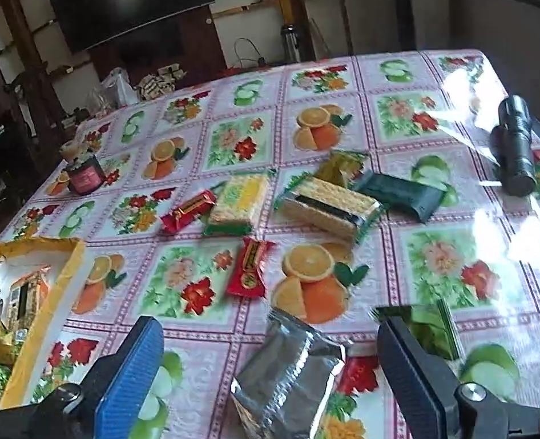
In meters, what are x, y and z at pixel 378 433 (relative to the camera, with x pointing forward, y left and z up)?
(0.180, -0.067, -0.131)

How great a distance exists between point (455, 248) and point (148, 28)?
2.581 metres

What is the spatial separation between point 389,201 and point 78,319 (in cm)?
33.5

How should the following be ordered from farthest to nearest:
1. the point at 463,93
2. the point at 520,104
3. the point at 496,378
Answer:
the point at 463,93
the point at 520,104
the point at 496,378

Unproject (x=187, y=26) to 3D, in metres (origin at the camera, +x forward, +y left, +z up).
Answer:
(2.168, 0.579, 1.361)

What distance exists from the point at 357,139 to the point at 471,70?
25.3cm

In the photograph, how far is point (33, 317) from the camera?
29.9 centimetres

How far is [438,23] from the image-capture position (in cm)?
161.9

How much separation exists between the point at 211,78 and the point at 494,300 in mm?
2427

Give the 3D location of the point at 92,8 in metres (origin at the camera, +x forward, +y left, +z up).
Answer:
(1.975, 1.282, 1.532)

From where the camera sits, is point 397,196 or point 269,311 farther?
point 397,196

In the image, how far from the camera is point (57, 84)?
8.135ft

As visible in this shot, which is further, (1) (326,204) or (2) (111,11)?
(2) (111,11)

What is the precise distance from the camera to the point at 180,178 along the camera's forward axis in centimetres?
48.1

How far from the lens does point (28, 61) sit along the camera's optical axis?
88.42 inches

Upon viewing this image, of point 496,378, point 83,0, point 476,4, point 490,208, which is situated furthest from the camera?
point 83,0

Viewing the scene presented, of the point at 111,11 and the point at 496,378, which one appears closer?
the point at 496,378

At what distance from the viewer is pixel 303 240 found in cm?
32.9

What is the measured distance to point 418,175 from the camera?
36.5 cm

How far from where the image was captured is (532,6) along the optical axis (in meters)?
0.930

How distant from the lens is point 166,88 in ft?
7.495

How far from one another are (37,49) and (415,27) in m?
2.868

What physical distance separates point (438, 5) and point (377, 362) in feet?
6.767
